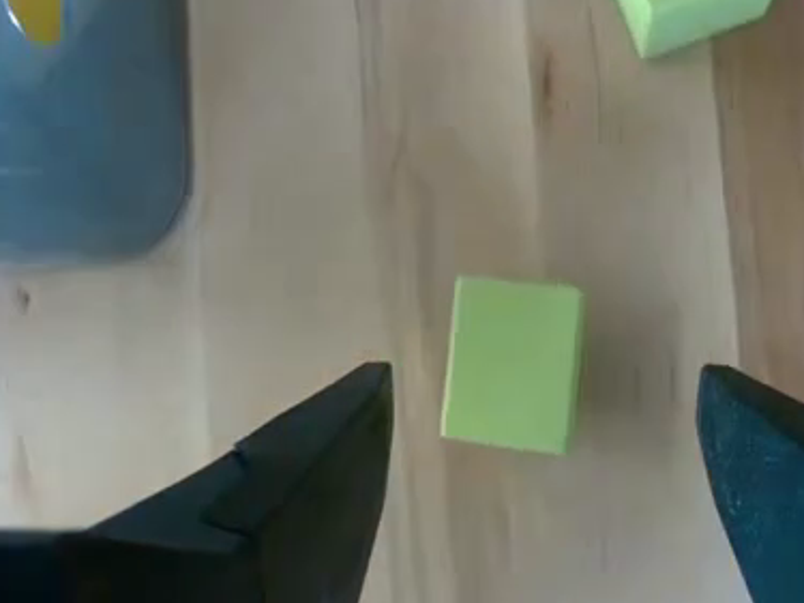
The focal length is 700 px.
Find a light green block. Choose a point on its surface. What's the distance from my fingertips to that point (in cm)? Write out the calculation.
Where the fingertips would meet: pixel (558, 400), depth ≈ 11.0 cm
Light green block: pixel (511, 363), depth ≈ 14.8 cm
Ahead = object depth - fingertip depth = 14.8 - 11.0 = 3.8 cm
Right of the fingertips ≈ -0.6 cm
Down from the fingertips ≈ -0.1 cm
Total distance = √(ahead² + right² + down²) = √(3.8² + (-0.6)² + (-0.1)²) = 3.8 cm
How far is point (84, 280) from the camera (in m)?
0.190
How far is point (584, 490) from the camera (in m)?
0.167
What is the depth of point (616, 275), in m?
0.169
